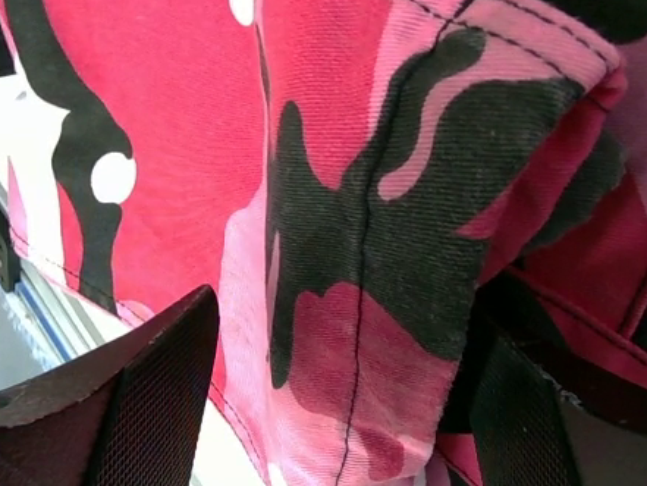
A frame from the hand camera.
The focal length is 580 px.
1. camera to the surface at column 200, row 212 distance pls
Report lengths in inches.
I'd say 8.4 inches.
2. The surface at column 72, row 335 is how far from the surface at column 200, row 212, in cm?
My estimate is 25.6 centimeters.
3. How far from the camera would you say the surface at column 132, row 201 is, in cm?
24.3 centimeters or so.
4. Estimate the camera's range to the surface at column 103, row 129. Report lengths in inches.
Its depth is about 9.3 inches.
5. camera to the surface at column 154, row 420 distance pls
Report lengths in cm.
Roughly 10.3 centimeters from the viewpoint.
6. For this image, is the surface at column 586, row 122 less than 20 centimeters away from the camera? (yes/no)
Yes.
